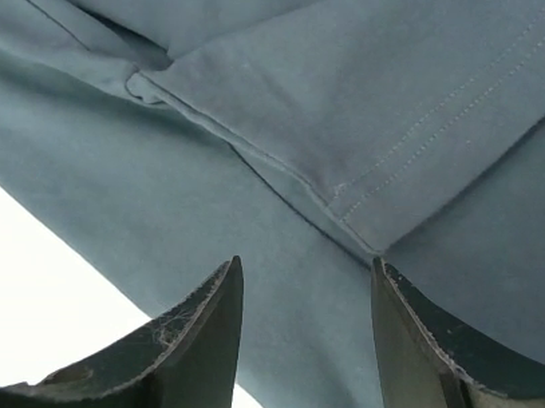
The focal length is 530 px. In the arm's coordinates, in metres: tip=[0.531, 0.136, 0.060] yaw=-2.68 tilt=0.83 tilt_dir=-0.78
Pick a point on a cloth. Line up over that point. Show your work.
Cloth: pixel (473, 80)
Spot straight below the gripper: (348, 247)
Gap right in the picture ≈ 0.042 m
Gap up in the picture ≈ 0.058 m
Picture right, in the arm's axes = (cos(yaw), sin(yaw)) = (cos(-2.68), sin(-2.68)) = (-0.895, -0.445)
Picture up, in the arm's axes = (-sin(yaw), cos(yaw)) = (0.445, -0.895)
Move = gap right × picture right + gap up × picture up = 0.042 × (-0.895, -0.445) + 0.058 × (0.445, -0.895) = (-0.012, -0.071) m
Target = tip + move = (0.531, 0.136) + (-0.012, -0.071) = (0.519, 0.065) m
Length of the move = √((-0.012)² + (-0.071)²) = 0.072 m
Lined up already (within 0.02 m)? 0.072 ≥ 0.02, so no
